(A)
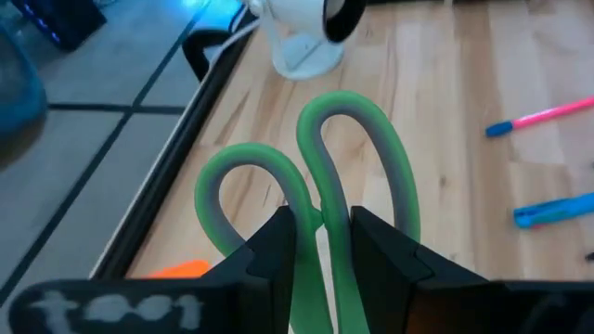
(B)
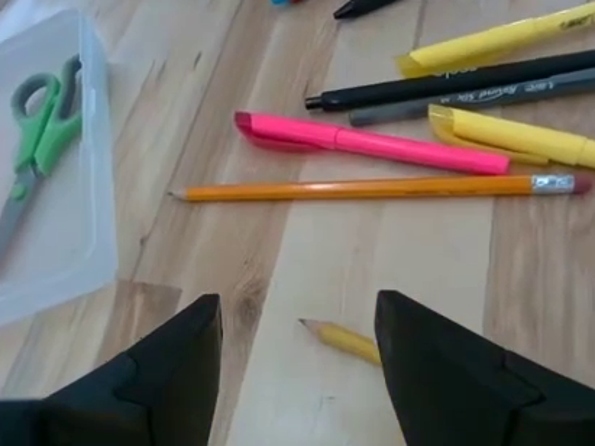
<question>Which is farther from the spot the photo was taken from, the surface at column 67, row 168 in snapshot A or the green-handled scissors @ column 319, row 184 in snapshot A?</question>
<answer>The surface at column 67, row 168 in snapshot A</answer>
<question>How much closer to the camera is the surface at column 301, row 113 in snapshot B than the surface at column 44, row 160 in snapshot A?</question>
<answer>157.0 cm</answer>
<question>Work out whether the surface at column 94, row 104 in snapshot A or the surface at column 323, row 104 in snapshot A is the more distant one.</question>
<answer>The surface at column 94, row 104 in snapshot A</answer>
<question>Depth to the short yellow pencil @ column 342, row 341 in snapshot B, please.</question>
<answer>About 18.5 cm</answer>
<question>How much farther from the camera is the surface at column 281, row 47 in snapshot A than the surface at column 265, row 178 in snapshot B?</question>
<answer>14.4 cm</answer>
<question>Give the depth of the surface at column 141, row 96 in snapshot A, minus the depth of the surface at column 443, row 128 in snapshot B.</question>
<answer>175.7 cm</answer>
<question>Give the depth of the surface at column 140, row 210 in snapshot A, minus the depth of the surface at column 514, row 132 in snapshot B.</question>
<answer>12.8 cm</answer>
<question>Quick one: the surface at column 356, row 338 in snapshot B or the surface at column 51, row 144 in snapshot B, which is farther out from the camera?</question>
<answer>The surface at column 51, row 144 in snapshot B</answer>
